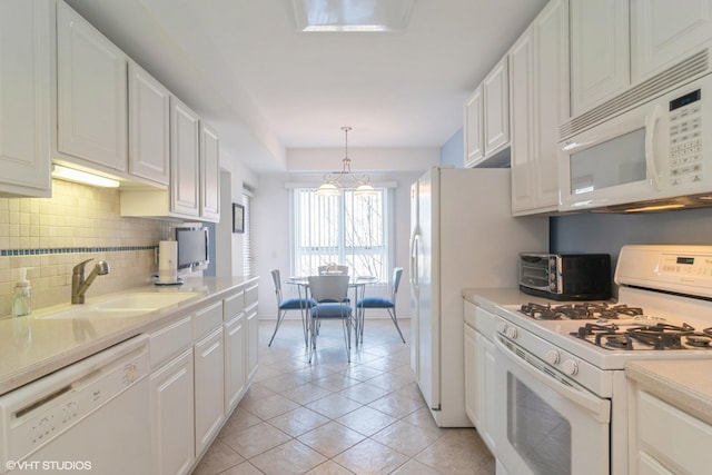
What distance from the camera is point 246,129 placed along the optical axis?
330 cm

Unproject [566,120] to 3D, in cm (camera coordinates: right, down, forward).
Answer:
(94, -52, 167)

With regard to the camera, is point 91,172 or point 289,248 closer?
point 91,172

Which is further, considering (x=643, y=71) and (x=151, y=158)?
(x=151, y=158)

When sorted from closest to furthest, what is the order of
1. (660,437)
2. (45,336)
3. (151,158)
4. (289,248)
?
(660,437), (45,336), (151,158), (289,248)

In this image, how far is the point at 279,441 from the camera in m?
2.22

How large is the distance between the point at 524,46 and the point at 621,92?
934 millimetres

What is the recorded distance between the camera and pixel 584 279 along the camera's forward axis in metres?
1.84

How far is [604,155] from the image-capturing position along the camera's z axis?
141 cm

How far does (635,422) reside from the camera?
977mm

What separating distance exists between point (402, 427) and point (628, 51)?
7.34 feet

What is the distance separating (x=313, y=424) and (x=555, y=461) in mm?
1576

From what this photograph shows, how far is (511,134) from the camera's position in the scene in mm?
2268

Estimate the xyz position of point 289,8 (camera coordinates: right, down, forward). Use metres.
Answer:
(-0.36, -1.23, 2.01)

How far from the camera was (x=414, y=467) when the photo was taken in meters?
1.95

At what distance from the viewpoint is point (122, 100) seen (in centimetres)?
181

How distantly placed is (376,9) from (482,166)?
4.72 ft

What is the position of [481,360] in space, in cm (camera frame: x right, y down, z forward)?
(68, 67, 204)

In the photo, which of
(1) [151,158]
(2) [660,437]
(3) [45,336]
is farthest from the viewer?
(1) [151,158]

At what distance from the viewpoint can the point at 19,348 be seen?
1.03 m

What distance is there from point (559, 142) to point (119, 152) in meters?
2.06

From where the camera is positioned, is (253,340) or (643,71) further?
(253,340)

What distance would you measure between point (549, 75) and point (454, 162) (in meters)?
2.73
